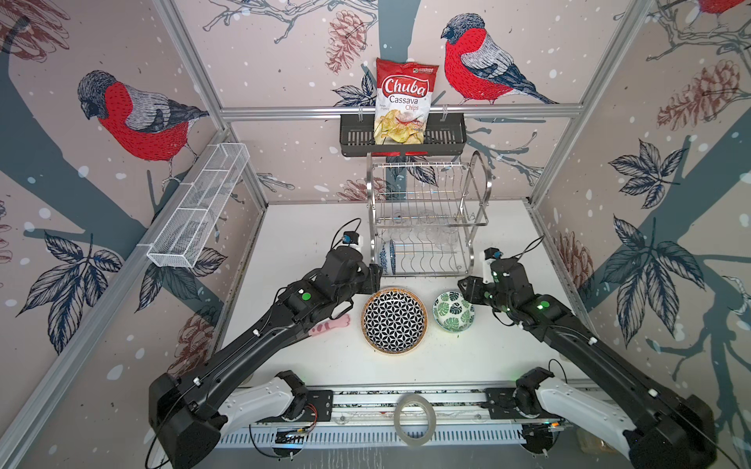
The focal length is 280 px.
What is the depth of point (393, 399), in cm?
77.4
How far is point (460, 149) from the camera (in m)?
0.932
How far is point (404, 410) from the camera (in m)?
0.743
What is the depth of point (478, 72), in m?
0.888
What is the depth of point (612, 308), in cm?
84.6
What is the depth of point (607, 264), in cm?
86.5
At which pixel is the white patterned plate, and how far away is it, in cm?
(394, 320), 87.7 cm
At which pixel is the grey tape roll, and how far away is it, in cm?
(406, 398), 71.9 cm
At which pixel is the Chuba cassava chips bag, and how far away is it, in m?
(404, 90), 0.843 m
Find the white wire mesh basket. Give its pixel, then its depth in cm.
(179, 245), 70.6 cm
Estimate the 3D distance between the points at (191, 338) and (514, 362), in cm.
93.5
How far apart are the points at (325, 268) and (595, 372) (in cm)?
49.9
